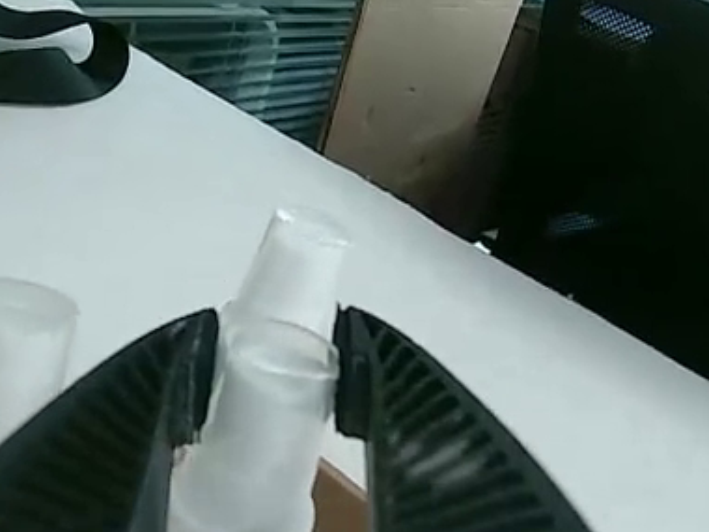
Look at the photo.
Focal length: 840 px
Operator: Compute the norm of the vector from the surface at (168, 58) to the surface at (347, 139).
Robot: approx. 29.6 centimeters
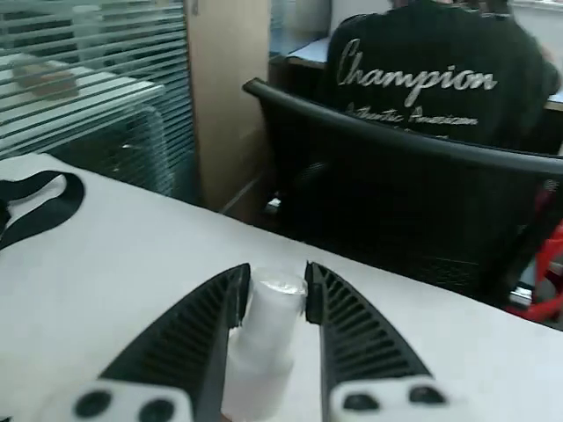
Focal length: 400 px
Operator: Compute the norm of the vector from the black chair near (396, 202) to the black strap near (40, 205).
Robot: approx. 50.4 centimeters
